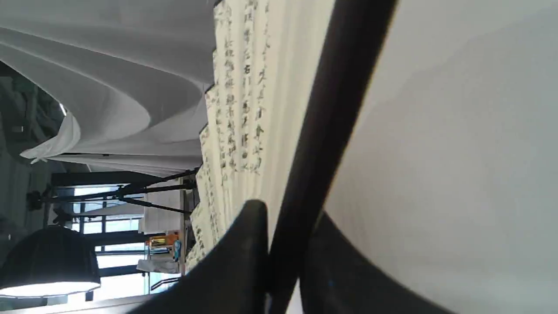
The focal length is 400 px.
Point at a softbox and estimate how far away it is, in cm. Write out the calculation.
Pixel: (48, 266)
Opposite edges: (41, 229), (51, 297)
Size in the image = sqrt((51 - 41)^2 + (297 - 229)^2) = 69 px
True size: about 57.1 cm
Depth = focal length * true size / size in the image = 400 * 57.1 / 69 = 331.0 cm
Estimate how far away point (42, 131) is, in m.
6.168
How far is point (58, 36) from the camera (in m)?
1.633
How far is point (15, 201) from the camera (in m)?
5.671
